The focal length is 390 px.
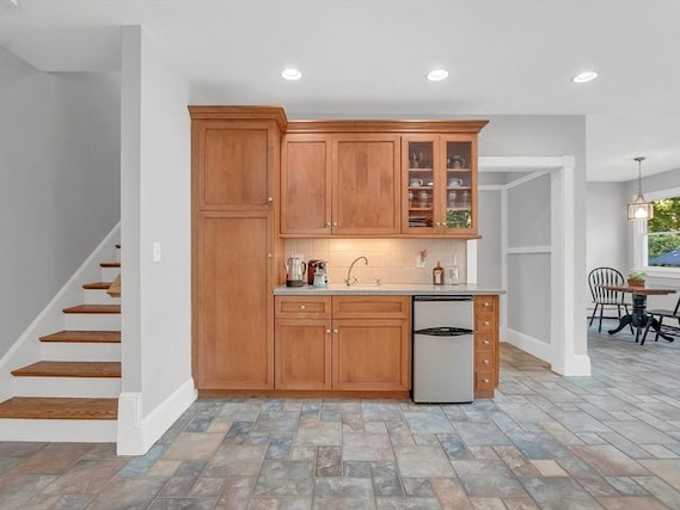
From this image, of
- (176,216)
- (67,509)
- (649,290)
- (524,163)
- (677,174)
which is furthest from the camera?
(677,174)

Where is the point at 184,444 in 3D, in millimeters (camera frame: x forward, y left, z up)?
(2510, 970, -1192)

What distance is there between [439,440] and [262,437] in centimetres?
115

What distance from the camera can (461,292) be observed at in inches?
125

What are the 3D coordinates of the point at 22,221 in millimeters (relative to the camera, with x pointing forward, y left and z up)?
(2848, 2225, 235)

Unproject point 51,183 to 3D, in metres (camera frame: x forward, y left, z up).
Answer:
(3.14, 2.23, 0.56)

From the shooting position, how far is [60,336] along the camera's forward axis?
304 cm

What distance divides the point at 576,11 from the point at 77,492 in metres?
3.75

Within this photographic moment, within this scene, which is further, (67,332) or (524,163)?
(524,163)

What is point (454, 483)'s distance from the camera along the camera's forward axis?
80.3 inches

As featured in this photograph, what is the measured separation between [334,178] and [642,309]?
5.13 metres

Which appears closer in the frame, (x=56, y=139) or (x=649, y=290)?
(x=56, y=139)

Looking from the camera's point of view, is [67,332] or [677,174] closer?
[67,332]

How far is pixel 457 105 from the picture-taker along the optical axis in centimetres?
364

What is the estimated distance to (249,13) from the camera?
2337 millimetres

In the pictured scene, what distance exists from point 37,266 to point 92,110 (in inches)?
60.9

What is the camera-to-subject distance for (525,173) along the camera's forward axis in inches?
191

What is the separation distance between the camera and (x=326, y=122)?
11.5 feet

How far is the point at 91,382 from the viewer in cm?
276

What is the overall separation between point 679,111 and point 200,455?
513 centimetres

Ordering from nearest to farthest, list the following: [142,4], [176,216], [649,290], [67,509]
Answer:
[67,509], [142,4], [176,216], [649,290]

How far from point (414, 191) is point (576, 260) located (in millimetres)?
1812

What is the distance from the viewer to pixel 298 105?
12.2 feet
